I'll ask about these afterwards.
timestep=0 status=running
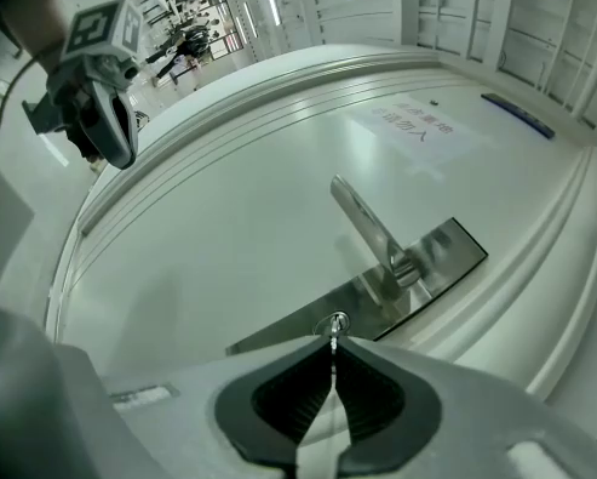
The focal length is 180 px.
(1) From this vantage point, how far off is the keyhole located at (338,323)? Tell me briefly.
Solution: I'd say 16.8 cm.
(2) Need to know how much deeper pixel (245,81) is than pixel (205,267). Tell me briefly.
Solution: About 45.0 cm.
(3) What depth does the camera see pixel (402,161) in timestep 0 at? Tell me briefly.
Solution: 26.8 cm.
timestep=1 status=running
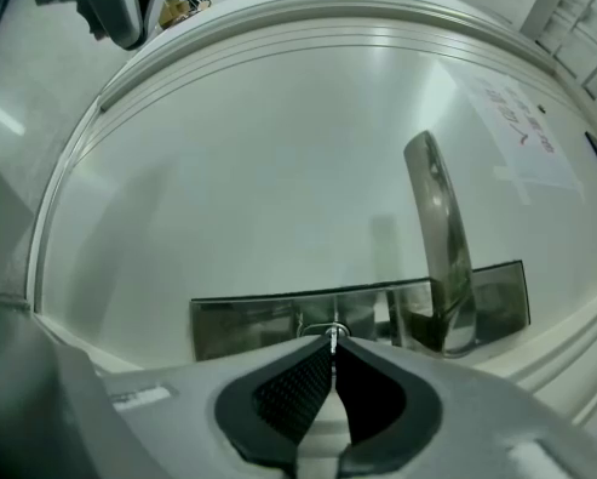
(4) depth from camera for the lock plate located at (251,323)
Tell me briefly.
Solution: Close to 14.3 cm.
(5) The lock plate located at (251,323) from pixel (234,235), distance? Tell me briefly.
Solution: roughly 8.2 cm
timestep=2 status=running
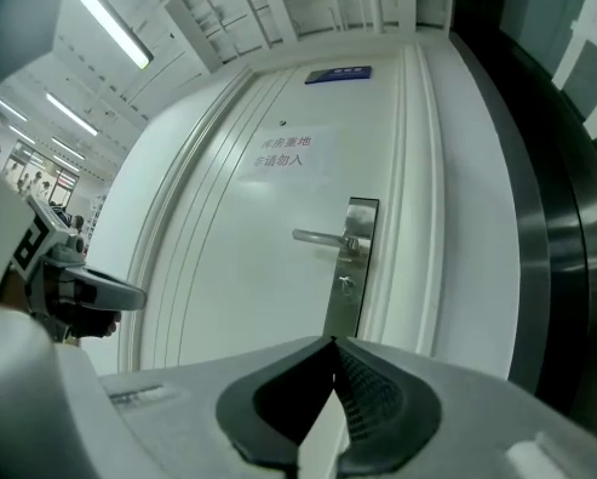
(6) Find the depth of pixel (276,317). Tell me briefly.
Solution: Looks like 40.0 cm.
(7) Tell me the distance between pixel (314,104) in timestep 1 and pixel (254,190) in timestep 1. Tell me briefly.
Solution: Looks like 14.1 cm.
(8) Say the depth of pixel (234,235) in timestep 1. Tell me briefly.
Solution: It's 17.7 cm away.
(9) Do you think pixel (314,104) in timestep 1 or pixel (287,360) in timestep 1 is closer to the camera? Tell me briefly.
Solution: Should be pixel (287,360) in timestep 1.
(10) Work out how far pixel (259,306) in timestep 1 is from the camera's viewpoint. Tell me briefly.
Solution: Approximately 14.6 cm.
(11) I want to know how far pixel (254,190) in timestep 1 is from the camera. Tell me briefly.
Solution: Its depth is about 18.6 cm.
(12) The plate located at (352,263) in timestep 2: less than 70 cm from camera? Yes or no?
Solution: Yes.
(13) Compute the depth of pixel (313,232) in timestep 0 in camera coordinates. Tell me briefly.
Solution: That's 24.6 cm.
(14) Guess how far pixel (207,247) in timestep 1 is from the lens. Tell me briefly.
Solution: Maybe 18.0 cm.
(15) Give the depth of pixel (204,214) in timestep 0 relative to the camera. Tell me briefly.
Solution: Somewhere near 34.5 cm.
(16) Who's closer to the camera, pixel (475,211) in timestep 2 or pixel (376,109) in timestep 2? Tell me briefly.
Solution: Pixel (475,211) in timestep 2 is closest.
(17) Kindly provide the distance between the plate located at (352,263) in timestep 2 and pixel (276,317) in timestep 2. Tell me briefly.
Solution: Approximately 20.9 cm.
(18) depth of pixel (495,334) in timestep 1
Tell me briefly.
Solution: Somewhere near 9.1 cm.
